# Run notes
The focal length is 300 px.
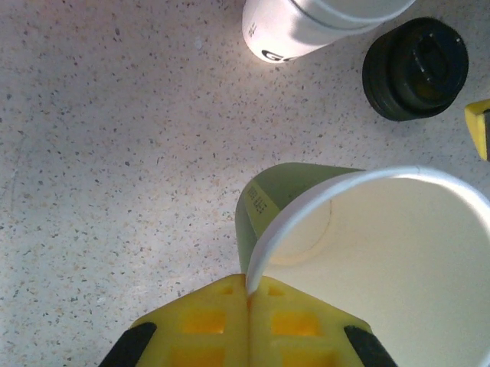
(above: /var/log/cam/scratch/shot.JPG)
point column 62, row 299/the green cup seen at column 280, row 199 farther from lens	Point column 62, row 299.
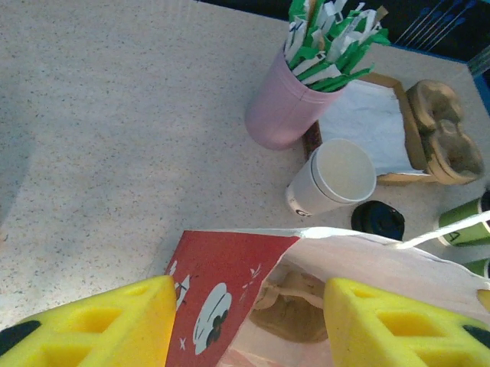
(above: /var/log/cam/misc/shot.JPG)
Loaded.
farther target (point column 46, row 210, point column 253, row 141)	Point column 253, row 141.
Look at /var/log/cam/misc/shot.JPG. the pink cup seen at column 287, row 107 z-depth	40.8 cm.
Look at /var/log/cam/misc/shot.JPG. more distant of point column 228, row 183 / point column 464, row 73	Point column 464, row 73.
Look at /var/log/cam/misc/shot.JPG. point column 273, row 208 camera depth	46.7 cm.
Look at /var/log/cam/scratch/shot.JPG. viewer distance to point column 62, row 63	22.8 cm.
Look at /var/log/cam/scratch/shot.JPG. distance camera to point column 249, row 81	26.5 cm.
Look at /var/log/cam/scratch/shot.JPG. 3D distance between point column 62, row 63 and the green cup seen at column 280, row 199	22.3 cm.
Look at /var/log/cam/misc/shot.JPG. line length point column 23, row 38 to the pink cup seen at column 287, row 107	41.1 cm.
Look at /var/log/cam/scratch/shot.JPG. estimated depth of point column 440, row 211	10.3 cm.
